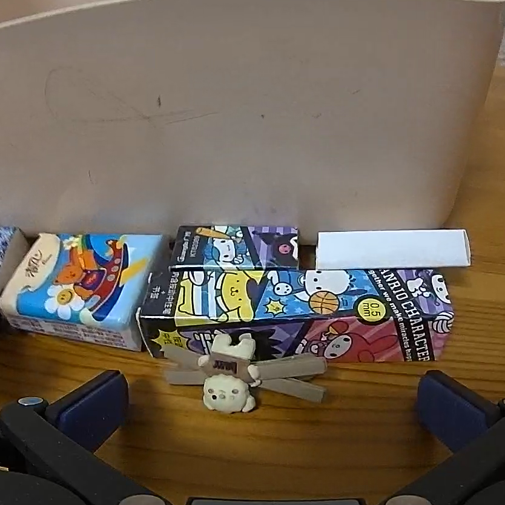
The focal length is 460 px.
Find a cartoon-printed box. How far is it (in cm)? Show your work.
Position in the image: (336, 314)
Opposite edges: (139, 315), (453, 315)
Apparent span = 453 - 139 = 314 px
Physical span: about 11.0 cm
Depth = focal length * physical span / apparent span = 460 * 11.0 / 314 = 16.1 cm
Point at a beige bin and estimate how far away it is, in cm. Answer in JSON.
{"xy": [309, 84], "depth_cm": 13.5}
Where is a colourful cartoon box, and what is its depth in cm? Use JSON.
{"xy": [80, 286], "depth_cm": 16.6}
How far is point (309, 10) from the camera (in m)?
0.115
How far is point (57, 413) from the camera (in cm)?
9.1
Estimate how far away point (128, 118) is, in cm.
14.6
